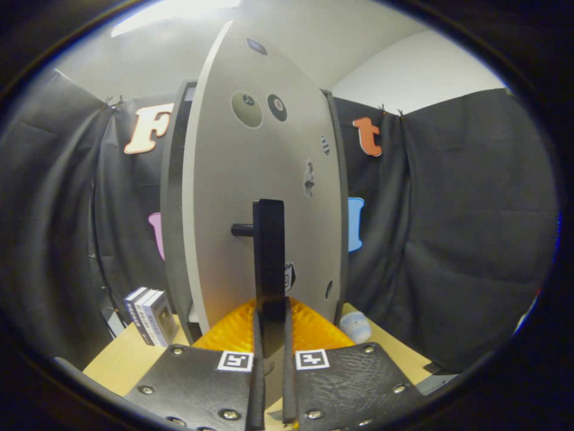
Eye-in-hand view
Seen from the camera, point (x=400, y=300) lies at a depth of 1.142 m.
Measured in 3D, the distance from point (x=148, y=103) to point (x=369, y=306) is 2.065 m.
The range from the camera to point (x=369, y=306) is 1.180 m.
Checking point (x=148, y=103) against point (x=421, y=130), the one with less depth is point (x=148, y=103).
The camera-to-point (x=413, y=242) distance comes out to 1.108 m.
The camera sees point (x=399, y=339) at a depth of 1.041 m.
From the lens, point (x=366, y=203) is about 1.115 m away.
